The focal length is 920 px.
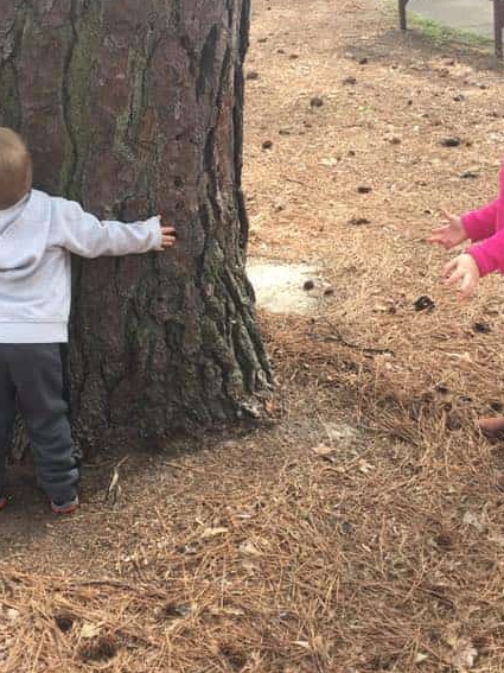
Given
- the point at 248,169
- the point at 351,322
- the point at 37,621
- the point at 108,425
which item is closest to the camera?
the point at 37,621

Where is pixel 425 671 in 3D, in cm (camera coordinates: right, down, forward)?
(44, 85, 242)

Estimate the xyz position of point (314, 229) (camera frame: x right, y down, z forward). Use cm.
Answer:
(36, -61, 522)

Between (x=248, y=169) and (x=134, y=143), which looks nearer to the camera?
(x=134, y=143)

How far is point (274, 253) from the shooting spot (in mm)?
4885

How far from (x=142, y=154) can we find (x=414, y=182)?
342 cm

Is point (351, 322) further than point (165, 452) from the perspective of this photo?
Yes

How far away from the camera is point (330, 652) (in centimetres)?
244

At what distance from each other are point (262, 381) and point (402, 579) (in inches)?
35.5

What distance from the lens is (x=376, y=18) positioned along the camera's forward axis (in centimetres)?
1049

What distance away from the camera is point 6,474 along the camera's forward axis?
9.67ft

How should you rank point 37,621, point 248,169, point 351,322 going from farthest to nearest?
point 248,169, point 351,322, point 37,621

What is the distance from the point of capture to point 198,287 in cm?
303

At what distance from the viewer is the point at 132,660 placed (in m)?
2.38

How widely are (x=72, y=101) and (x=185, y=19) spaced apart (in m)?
0.41

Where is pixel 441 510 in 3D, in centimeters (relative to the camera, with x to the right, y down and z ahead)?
(60, 55, 299)

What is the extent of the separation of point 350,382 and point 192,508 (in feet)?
3.15

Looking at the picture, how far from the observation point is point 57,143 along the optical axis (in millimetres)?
2678

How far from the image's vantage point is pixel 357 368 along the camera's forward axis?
145 inches

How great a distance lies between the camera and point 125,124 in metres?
2.69

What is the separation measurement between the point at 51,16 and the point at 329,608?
1.81 meters

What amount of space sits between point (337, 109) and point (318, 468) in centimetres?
480
